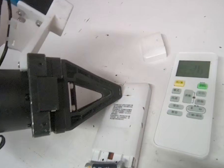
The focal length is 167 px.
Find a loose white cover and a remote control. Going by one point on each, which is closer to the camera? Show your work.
Loose white cover: pixel (153, 49), depth ≈ 25.5 cm
Remote control: pixel (126, 115), depth ≈ 19.5 cm
Compare the depths: 19.5 < 25.5
Answer: remote control
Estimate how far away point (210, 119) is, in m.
0.167
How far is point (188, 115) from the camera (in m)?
0.175
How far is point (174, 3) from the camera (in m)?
0.336
